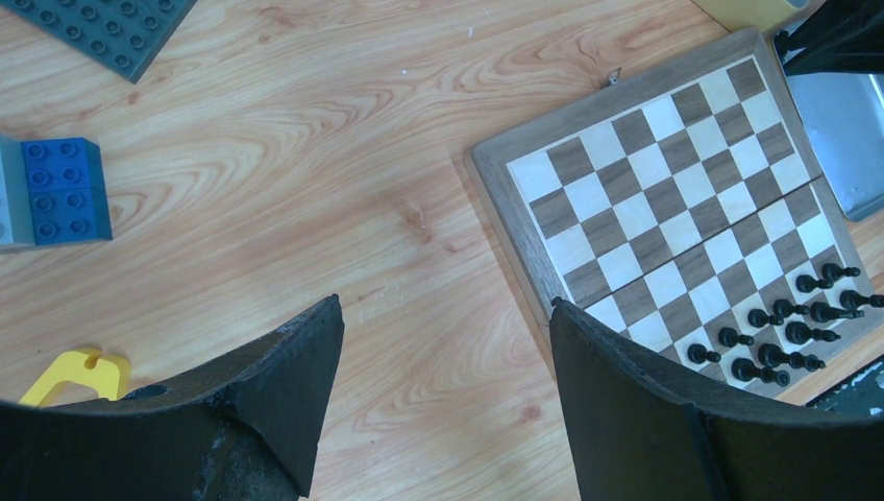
1. Tell the distance of the fingers tips to the board at <655, 192>.
(A) 13.6 cm
(B) 27.1 cm
(C) 6.8 cm
(D) 53.9 cm
B
2. Identify whether the grey-blue block at <118, 30> is left or right of the gripper in the image.
(A) right
(B) left
B
3. how far r the fingers from the black pawn at <744, 370>
(A) 10.5 cm
(B) 6.0 cm
(C) 18.4 cm
(D) 32.4 cm
D
4. i need the depth for the grey-blue block at <118, 30>
(A) 67.6 cm
(B) 29.3 cm
(C) 44.5 cm
B
5. Robot self-check: advance 25 cm in gripper direction; still short of the blue block at <63, 161>?
(A) Yes
(B) No
B
6. Lateral shift needed to align the end effector with the blue block at <63, 161>?
(A) 23.7 cm to the right
(B) 23.7 cm to the left
B
